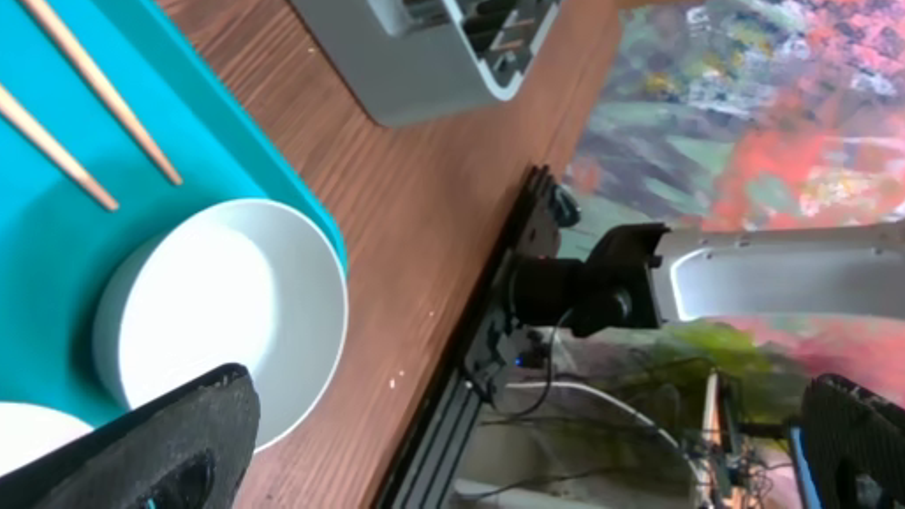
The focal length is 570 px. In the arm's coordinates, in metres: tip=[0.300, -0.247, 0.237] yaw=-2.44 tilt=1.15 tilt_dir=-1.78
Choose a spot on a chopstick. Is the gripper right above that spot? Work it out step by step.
Chopstick: pixel (43, 7)
Where the gripper would land: left of the image
Error right in the image ≈ 0.010 m
Error up in the image ≈ 0.128 m
Image right, in the arm's axes = (cos(yaw), sin(yaw)) = (cos(-2.44), sin(-2.44)) = (-0.764, -0.645)
Image up, in the arm's axes = (-sin(yaw), cos(yaw)) = (0.645, -0.764)
Move = error right × image right + error up × image up = 0.010 × (-0.764, -0.645) + 0.128 × (0.645, -0.764) = (0.075, -0.104) m
Goal = tip + move = (0.300, -0.247) + (0.075, -0.104) = (0.375, -0.351) m
Length of the move = √(0.075² + (-0.104)²) = 0.128 m
Lined up (within 0.02 m)? 0.128 ≥ 0.02, so no
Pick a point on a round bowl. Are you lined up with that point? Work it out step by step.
Round bowl: pixel (226, 291)
Where the gripper would land: left of the image
Error right in the image ≈ 0.104 m
Error up in the image ≈ 0.008 m
Image right, in the arm's axes = (cos(yaw), sin(yaw)) = (cos(-2.44), sin(-2.44)) = (-0.764, -0.645)
Image up, in the arm's axes = (-sin(yaw), cos(yaw)) = (0.645, -0.764)
Move = error right × image right + error up × image up = 0.104 × (-0.764, -0.645) + 0.008 × (0.645, -0.764) = (-0.074, -0.073) m
Goal = tip + move = (0.300, -0.247) + (-0.074, -0.073) = (0.226, -0.320) m
Length of the move = √((-0.074)² + (-0.073)²) = 0.104 m
Lined up (within 0.02 m)? 0.104 ≥ 0.02, so no
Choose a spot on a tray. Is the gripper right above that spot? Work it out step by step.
Tray: pixel (50, 243)
Where the gripper would land: left of the image
Error right in the image ≈ 0.024 m
Error up in the image ≈ 0.030 m
Image right, in the arm's axes = (cos(yaw), sin(yaw)) = (cos(-2.44), sin(-2.44)) = (-0.764, -0.645)
Image up, in the arm's axes = (-sin(yaw), cos(yaw)) = (0.645, -0.764)
Move = error right × image right + error up × image up = 0.024 × (-0.764, -0.645) + 0.030 × (0.645, -0.764) = (0.001, -0.038) m
Goal = tip + move = (0.300, -0.247) + (0.001, -0.038) = (0.301, -0.285) m
Length of the move = √(0.001² + (-0.038)²) = 0.038 m
Lined up (within 0.02 m)? 0.038 ≥ 0.02, so no
